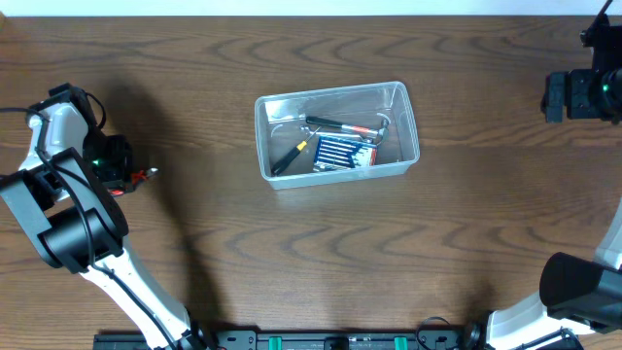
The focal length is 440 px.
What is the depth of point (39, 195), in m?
0.545
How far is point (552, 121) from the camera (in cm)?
61.2
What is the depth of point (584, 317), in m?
0.475
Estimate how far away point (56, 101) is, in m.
0.682
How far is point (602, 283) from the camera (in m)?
0.403
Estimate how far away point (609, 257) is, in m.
0.422
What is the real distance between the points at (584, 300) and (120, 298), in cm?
54.9
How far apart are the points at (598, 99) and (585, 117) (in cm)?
2.8
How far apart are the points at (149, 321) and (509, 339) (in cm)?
50.9
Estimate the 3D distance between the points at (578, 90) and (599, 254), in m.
0.245
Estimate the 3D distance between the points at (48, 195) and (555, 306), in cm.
60.2
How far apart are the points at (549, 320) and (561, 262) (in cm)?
8.2
